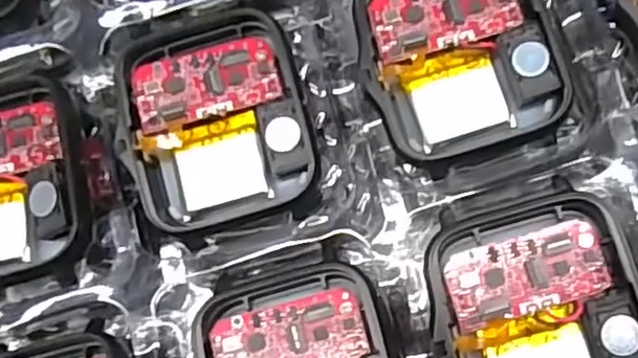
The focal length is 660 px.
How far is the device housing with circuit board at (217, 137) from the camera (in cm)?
13.7
